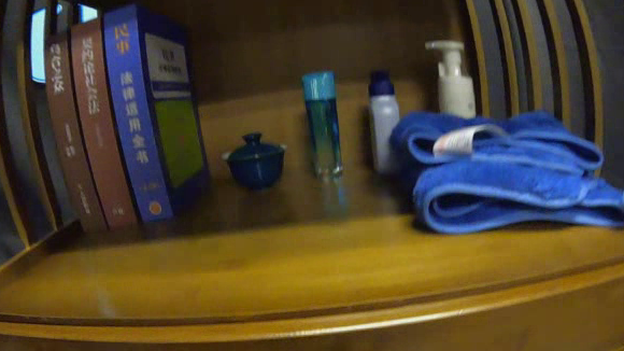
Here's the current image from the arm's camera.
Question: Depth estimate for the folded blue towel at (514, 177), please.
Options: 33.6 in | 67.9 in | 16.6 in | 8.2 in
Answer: 8.2 in

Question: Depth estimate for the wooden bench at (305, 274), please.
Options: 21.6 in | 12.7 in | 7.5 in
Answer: 7.5 in

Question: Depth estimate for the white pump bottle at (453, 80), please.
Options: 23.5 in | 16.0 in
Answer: 16.0 in

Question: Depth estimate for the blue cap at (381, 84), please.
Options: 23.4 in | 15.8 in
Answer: 15.8 in

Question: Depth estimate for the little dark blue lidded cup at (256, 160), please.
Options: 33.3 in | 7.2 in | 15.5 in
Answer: 15.5 in

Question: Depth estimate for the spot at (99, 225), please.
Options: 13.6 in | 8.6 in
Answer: 13.6 in

